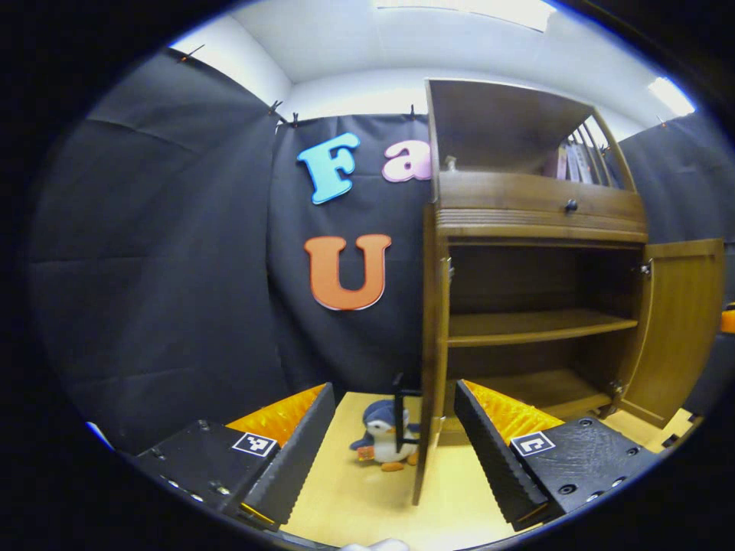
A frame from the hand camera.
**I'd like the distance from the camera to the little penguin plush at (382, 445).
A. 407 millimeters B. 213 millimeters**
A.

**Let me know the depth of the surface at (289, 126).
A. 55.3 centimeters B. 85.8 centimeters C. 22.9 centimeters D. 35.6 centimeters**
B.

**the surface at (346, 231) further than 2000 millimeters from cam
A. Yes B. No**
B.

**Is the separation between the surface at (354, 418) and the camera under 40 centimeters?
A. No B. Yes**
A.

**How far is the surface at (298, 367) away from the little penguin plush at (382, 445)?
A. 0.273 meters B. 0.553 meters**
B.

